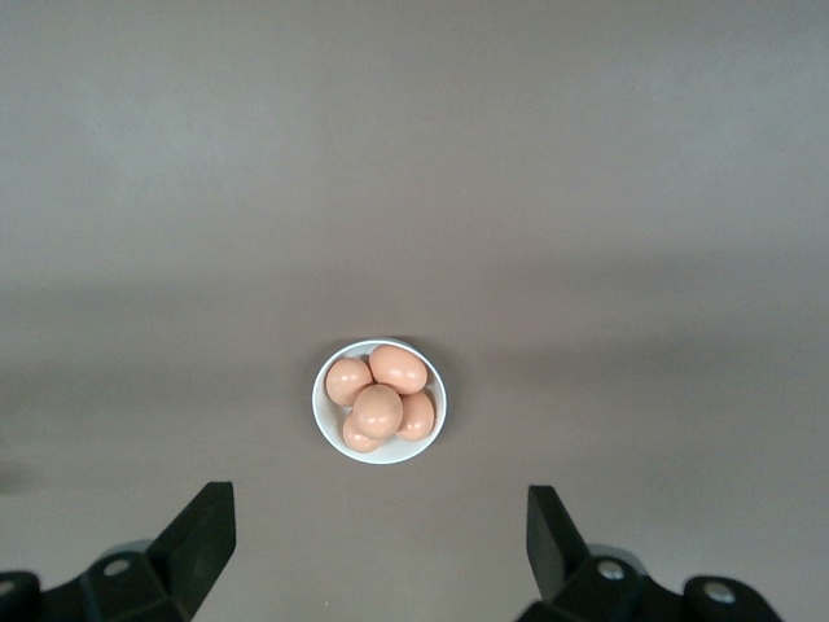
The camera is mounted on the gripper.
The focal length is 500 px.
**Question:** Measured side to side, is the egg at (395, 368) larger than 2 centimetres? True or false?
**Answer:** true

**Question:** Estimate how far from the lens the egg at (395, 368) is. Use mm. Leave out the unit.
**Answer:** 441

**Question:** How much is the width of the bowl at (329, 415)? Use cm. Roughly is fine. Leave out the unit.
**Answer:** 12

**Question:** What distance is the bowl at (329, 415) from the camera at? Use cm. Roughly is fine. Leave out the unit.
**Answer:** 47

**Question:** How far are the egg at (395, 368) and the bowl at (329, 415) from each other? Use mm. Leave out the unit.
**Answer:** 83

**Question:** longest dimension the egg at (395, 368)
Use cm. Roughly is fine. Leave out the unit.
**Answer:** 6

